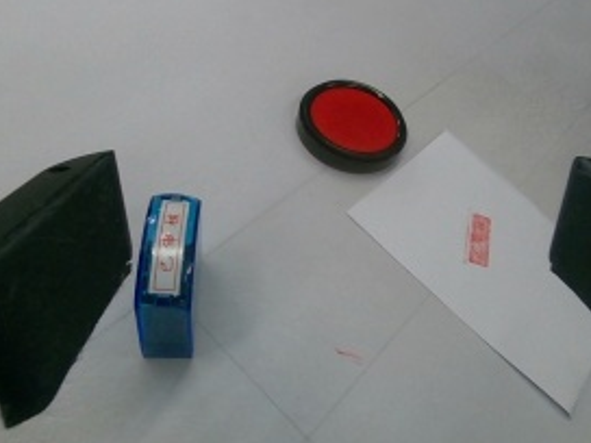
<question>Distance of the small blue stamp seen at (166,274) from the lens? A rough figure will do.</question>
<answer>6 inches</answer>
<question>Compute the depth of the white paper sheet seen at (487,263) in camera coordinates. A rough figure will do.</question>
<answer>10 inches</answer>
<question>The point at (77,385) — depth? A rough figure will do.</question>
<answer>7 inches</answer>
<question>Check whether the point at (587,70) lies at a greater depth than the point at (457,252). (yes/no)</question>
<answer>yes</answer>
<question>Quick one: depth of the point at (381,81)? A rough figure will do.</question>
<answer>13 inches</answer>
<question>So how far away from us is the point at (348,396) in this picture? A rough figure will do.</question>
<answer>8 inches</answer>
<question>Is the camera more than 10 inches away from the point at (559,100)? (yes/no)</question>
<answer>yes</answer>
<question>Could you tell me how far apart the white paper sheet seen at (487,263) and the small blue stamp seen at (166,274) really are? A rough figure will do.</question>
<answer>7 inches</answer>
